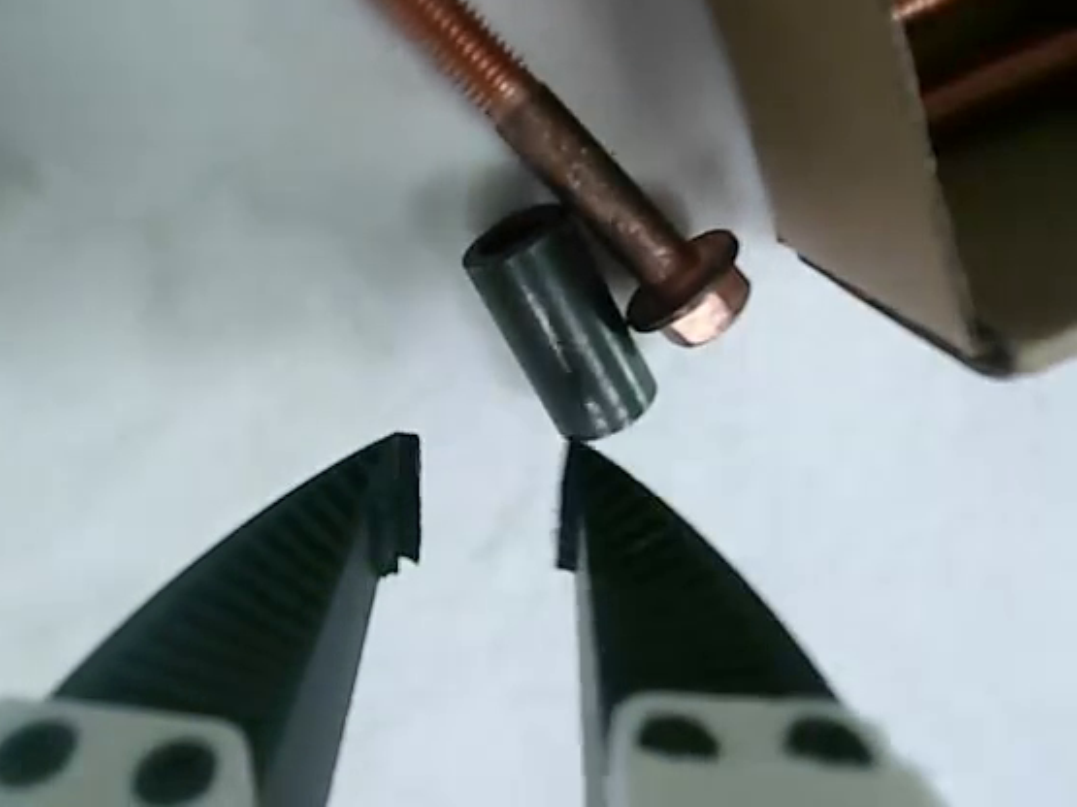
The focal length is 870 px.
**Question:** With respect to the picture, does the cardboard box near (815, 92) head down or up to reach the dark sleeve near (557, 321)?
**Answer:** down

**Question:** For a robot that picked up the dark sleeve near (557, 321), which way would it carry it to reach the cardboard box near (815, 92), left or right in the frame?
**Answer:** right

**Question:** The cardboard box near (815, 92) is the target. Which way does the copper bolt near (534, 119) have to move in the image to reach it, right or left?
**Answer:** right

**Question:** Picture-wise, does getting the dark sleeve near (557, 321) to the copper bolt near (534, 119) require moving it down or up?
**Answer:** up

